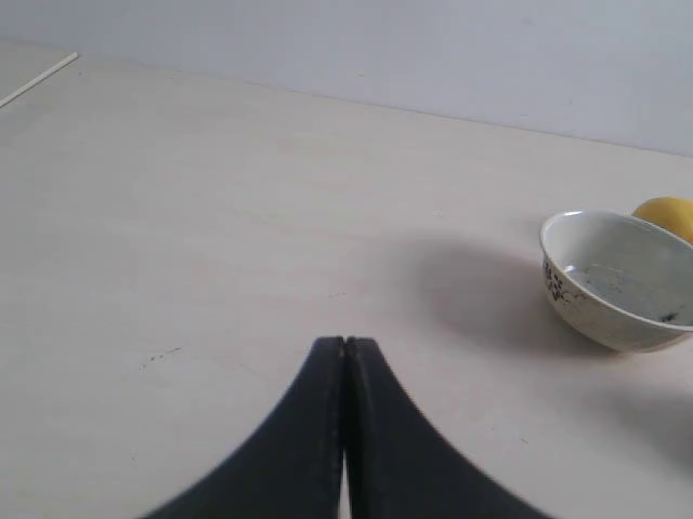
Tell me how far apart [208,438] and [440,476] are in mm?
240

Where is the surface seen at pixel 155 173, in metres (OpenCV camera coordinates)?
(-0.171, -0.056, 0.483)

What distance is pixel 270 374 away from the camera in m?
0.316

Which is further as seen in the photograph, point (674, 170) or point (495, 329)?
point (674, 170)

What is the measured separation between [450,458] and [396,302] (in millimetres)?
309

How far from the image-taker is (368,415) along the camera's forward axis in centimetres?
8.3

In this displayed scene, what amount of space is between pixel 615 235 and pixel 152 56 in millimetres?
569

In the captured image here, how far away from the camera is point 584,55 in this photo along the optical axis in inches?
23.94

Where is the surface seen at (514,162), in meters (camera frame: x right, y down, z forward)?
(0.188, -0.080, 0.590)

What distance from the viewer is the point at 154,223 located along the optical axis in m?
0.423

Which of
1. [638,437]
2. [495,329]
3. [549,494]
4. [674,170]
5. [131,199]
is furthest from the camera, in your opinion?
[674,170]

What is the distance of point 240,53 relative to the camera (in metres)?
0.658

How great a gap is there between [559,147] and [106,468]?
569 millimetres

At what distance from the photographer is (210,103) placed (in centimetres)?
61.7

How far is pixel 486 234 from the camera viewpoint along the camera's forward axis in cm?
46.4

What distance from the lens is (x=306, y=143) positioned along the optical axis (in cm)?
57.0

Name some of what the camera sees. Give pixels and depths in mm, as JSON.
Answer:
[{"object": "speckled white ceramic bowl", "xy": [606, 318], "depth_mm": 322}, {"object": "yellow lemon", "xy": [670, 214], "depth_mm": 423}]

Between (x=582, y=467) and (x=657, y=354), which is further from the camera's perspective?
(x=657, y=354)
